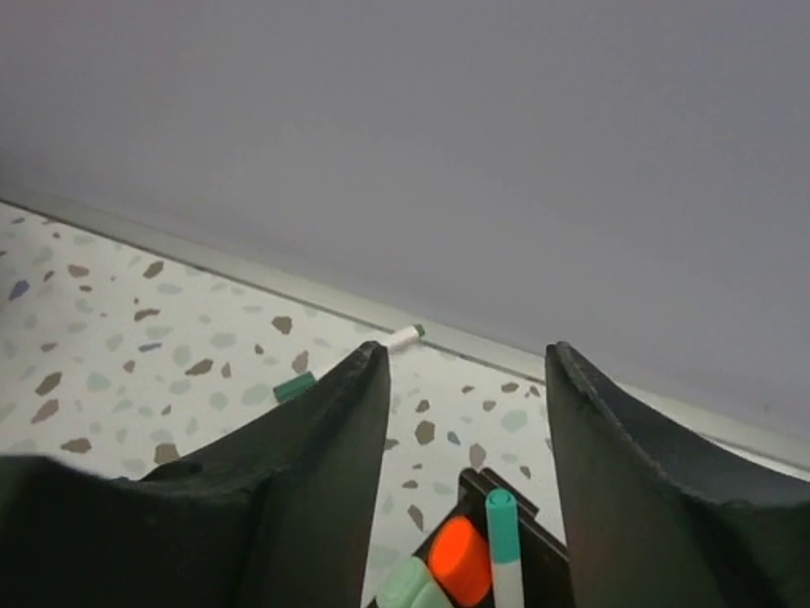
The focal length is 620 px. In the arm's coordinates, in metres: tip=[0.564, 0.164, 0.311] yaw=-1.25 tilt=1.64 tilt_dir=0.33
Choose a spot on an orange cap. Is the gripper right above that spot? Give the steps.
Orange cap: at (460, 553)
Spot straight below the gripper: (444, 567)
Offset right in the picture ≈ 0.006 m
Offset up in the picture ≈ 0.004 m
Picture right, in the arm's axes = (cos(yaw), sin(yaw)) = (cos(-1.25), sin(-1.25)) = (0.315, -0.949)
Picture up, in the arm's axes = (-sin(yaw), cos(yaw)) = (0.949, 0.315)
Move = offset right * picture right + offset up * picture up = 0.006 * (0.315, -0.949) + 0.004 * (0.949, 0.315) = (0.006, -0.004) m
Goal = tip + move = (0.564, 0.164) + (0.006, -0.004) = (0.570, 0.160) m
Length of the move = sqrt(0.006^2 + (-0.004)^2) = 0.007 m
Lined up (within 0.02 m)? 0.007 < 0.02, so yes
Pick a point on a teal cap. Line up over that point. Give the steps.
Teal cap: at (501, 506)
Spot straight below the gripper: (444, 567)
Offset right in the picture ≈ 0.022 m
Offset up in the picture ≈ 0.019 m
Picture right, in the arm's axes = (cos(yaw), sin(yaw)) = (cos(-1.25), sin(-1.25)) = (0.315, -0.949)
Picture up, in the arm's axes = (-sin(yaw), cos(yaw)) = (0.949, 0.315)
Move = offset right * picture right + offset up * picture up = 0.022 * (0.315, -0.949) + 0.019 * (0.949, 0.315) = (0.025, -0.015) m
Goal = tip + move = (0.564, 0.164) + (0.025, -0.015) = (0.589, 0.149) m
Length of the move = sqrt(0.025^2 + (-0.015)^2) = 0.029 m
Lined up to begin with (within 0.02 m)? 0.029 >= 0.02, so no
